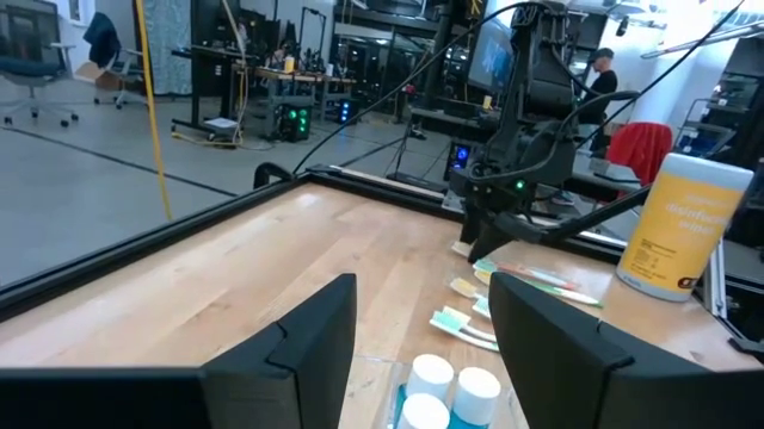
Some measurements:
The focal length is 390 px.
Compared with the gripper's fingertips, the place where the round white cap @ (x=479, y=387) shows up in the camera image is lower.
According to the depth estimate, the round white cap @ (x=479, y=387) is 205 millimetres from the camera.
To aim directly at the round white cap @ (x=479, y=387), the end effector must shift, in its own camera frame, down.
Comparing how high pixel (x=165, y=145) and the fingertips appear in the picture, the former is higher.
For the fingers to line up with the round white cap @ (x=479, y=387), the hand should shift 40 millimetres right.
